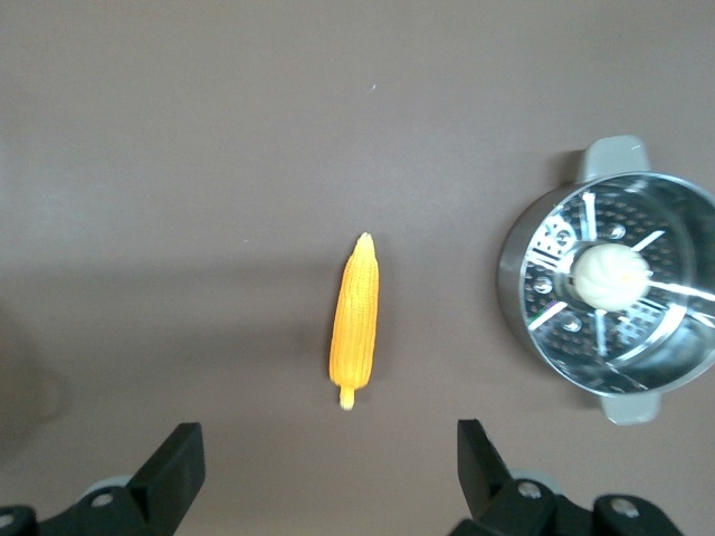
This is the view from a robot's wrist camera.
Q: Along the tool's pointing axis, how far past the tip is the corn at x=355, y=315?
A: 13.0 in
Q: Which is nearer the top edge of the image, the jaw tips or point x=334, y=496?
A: the jaw tips
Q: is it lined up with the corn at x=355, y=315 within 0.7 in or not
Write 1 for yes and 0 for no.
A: 0
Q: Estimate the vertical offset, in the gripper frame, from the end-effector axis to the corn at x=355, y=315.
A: 1.2 in down
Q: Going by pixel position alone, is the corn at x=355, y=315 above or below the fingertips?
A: above
